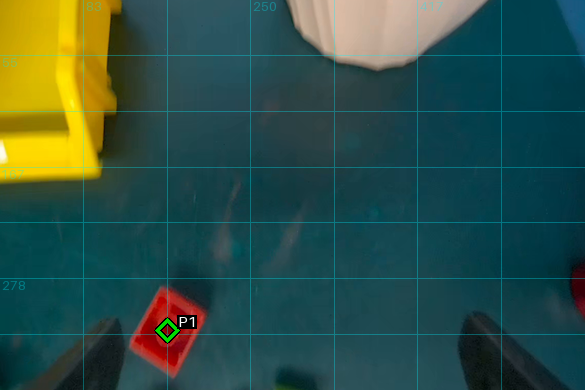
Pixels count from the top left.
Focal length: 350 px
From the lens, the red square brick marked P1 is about 21.5 centimeters away.
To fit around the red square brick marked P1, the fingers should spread 3.5 centimeters.
